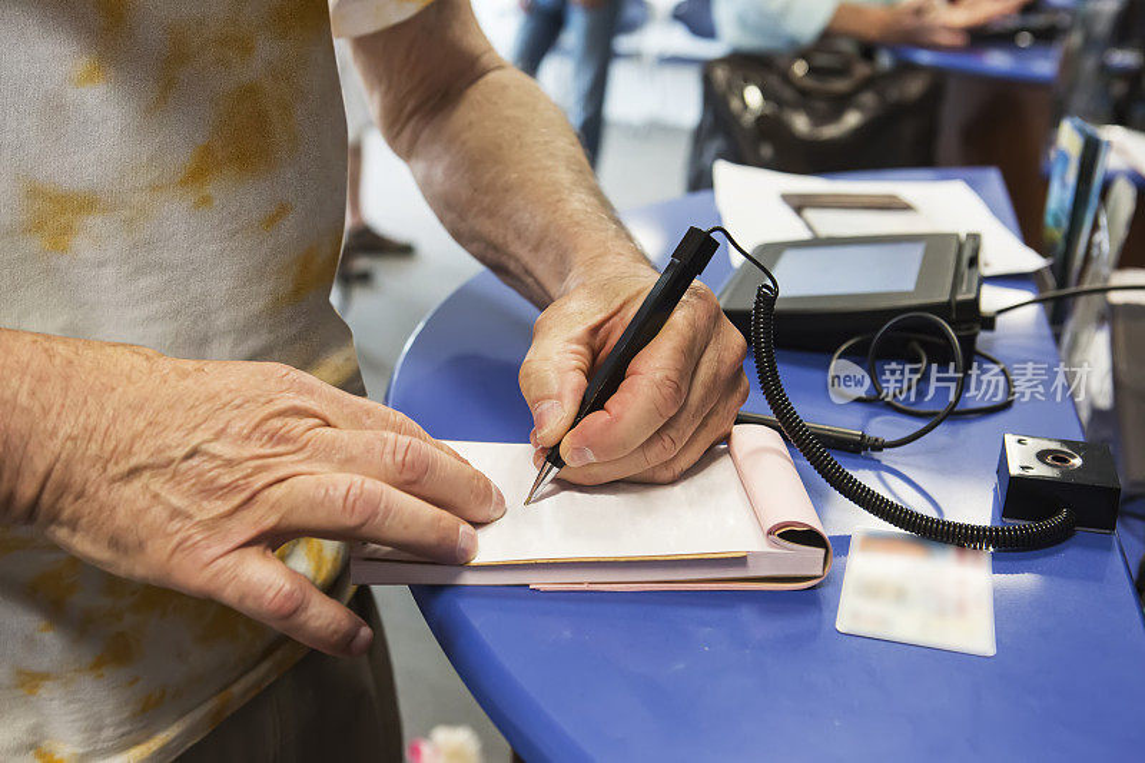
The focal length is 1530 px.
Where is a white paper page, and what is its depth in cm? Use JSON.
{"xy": [928, 198], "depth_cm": 110.4}
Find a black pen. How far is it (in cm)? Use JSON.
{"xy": [637, 337], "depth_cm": 68.3}
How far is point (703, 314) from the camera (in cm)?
71.0
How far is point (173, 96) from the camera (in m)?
0.677
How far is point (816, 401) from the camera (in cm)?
79.7
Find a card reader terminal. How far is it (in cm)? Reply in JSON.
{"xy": [863, 288], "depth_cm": 85.6}
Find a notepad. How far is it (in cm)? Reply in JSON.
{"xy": [639, 526], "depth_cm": 64.9}
